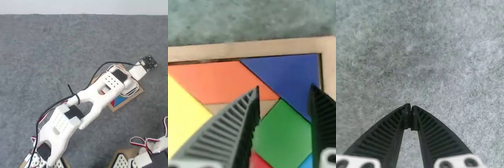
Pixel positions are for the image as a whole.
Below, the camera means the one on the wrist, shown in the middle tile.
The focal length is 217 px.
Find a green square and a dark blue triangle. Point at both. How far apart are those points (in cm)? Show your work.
Green square: at (283, 130), depth ≈ 13.3 cm
Dark blue triangle: at (286, 71), depth ≈ 13.4 cm
Gap across the image ≈ 3.6 cm
Depth gap = 13.4 - 13.3 = 0.1 cm
Straight-line distance = sqrt(gap across the image^2 + depth gap^2) = sqrt(3.6^2 + 0.1^2) = 3.6 cm
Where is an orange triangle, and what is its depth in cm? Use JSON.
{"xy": [214, 80], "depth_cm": 13.4}
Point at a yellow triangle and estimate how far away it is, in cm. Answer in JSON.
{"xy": [178, 119], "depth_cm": 13.5}
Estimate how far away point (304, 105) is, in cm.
13.3
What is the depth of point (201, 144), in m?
0.08
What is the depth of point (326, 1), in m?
0.14
